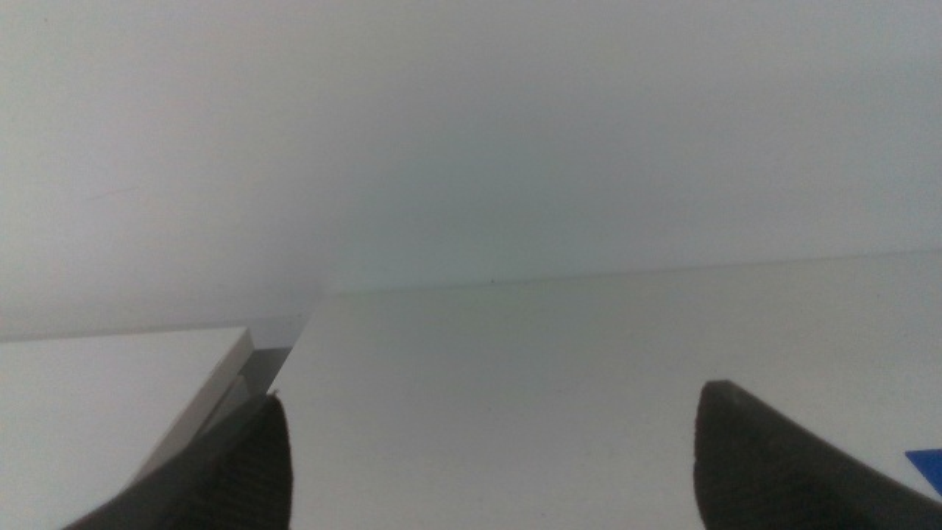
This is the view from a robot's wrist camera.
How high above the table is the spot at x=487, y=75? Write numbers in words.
Twenty centimetres.
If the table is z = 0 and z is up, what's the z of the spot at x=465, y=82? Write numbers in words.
Twenty centimetres.
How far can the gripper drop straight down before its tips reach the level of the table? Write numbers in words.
Twenty centimetres.
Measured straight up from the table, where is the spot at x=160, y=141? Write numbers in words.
Seventeen centimetres.
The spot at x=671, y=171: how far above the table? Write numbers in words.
Ten centimetres.
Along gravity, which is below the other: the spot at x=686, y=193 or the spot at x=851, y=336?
The spot at x=851, y=336.
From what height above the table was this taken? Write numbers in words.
Twenty-seven centimetres.
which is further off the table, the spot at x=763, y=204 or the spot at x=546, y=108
The spot at x=546, y=108.
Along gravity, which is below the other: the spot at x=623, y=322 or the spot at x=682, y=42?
The spot at x=623, y=322.
